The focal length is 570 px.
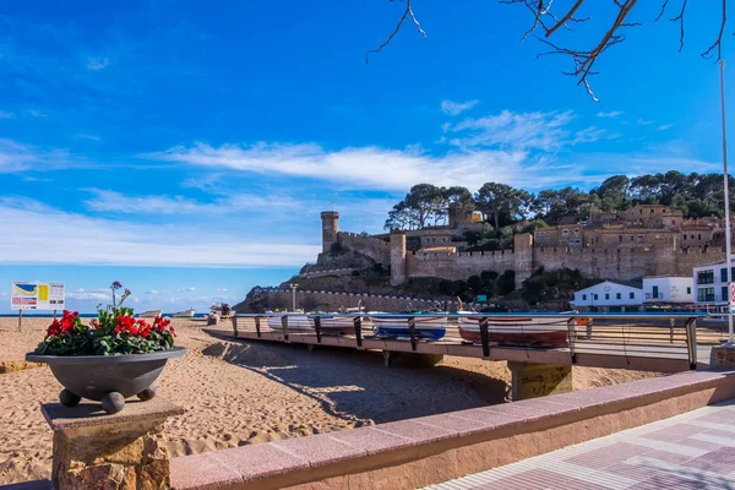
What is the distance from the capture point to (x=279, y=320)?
72.1 ft

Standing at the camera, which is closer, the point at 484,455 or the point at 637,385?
the point at 484,455

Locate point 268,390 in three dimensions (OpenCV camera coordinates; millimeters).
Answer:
(-2304, 3392, 13430)

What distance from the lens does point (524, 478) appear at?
11.8 ft

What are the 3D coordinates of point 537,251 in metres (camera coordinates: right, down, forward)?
(18.10, 0.72, 61.31)

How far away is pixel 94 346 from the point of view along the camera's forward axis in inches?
113

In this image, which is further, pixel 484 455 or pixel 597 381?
pixel 597 381

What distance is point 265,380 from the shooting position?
48.6 feet

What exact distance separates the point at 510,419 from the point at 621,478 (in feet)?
2.48

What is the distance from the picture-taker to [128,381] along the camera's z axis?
285 centimetres

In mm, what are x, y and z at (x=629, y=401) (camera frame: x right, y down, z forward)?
(2162, 1291, 4750)

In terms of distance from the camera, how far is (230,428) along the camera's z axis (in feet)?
31.6

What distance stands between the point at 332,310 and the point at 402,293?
1066 cm

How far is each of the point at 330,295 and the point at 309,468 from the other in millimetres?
57369

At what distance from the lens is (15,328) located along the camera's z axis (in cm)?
2558

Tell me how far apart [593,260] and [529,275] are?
6.54 metres

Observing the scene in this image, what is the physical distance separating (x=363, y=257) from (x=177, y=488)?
76.6 meters

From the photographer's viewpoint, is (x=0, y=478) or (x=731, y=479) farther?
(x=0, y=478)

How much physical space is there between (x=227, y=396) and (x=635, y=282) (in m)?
53.3

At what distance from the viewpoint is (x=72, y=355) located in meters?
2.86

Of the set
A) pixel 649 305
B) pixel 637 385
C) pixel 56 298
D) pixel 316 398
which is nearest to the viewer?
pixel 637 385

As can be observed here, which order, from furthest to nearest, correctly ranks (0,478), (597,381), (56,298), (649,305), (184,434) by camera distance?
(649,305) > (56,298) > (597,381) > (184,434) > (0,478)

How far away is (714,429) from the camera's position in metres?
4.80
